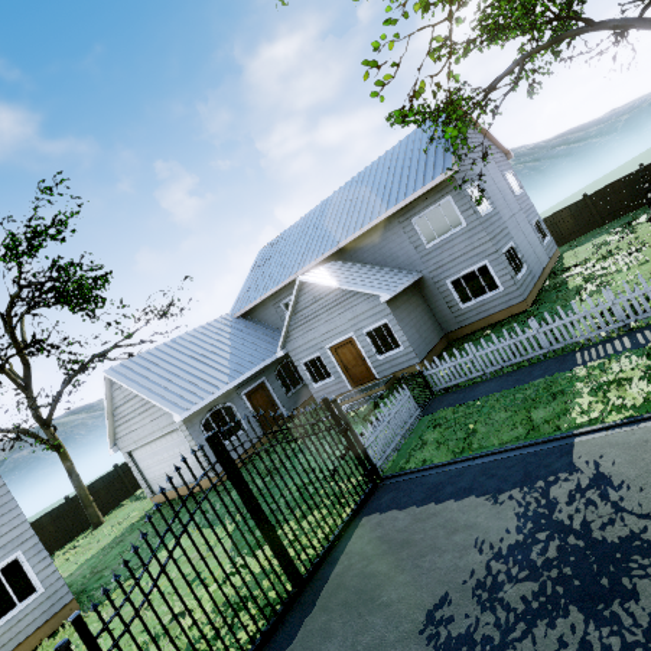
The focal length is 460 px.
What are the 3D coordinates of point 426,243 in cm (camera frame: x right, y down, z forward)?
(435, -354, 1940)

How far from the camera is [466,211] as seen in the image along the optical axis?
709 inches

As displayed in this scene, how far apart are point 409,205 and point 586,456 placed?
44.4 feet

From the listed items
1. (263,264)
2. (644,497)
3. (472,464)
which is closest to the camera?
(644,497)

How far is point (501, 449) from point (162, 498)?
18144 mm

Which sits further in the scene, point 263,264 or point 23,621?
point 263,264

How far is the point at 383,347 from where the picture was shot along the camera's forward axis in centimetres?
1891

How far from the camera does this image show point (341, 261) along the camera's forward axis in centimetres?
2154

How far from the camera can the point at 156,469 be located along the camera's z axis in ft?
72.9

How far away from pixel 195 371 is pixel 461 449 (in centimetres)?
1416

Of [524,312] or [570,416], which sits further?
[524,312]

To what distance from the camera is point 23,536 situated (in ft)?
47.2

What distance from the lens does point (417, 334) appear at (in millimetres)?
18782

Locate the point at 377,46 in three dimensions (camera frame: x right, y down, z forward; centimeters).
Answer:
(114, -604, 968)

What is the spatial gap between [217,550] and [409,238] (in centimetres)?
1365

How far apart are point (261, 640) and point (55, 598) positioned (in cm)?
960

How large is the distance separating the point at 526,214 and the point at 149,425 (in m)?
21.1

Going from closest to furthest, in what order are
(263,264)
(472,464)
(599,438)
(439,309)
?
(599,438), (472,464), (439,309), (263,264)

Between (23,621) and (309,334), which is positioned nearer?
(23,621)

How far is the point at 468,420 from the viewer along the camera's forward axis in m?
11.7

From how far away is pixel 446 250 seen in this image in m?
19.0

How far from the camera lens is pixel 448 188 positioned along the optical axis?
18.1 metres

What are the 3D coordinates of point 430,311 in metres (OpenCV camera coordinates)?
(4.72, -0.67, 20.31)
